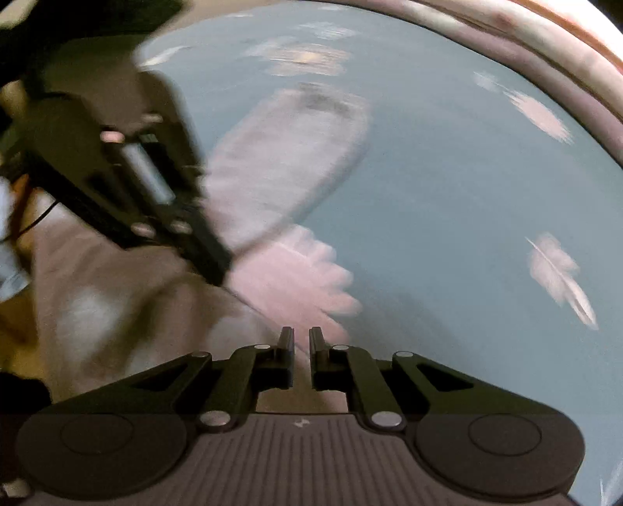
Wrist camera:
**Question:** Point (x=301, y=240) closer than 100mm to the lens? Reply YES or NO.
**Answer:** NO.

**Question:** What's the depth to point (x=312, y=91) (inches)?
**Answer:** 13.3in.

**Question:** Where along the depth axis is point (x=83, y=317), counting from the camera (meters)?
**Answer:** 0.207m.

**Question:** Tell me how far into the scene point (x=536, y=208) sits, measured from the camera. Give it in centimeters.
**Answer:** 23.1cm.

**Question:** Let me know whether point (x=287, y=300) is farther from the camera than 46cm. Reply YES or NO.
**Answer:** NO.

